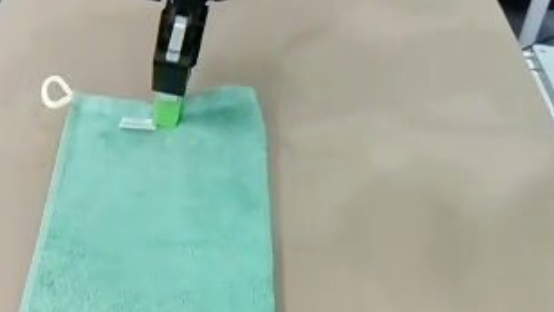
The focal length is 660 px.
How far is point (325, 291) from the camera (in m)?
0.461
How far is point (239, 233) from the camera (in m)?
0.487
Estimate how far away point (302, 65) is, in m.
0.636
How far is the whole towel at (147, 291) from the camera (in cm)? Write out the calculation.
True span ~ 17.8 cm
Opposite edges: (24, 291), (275, 291)
Apparent span = 275 - 24 = 251 px
Distance = focal length * true span / apparent span = 660 * 17.8 / 251 = 46.8 cm
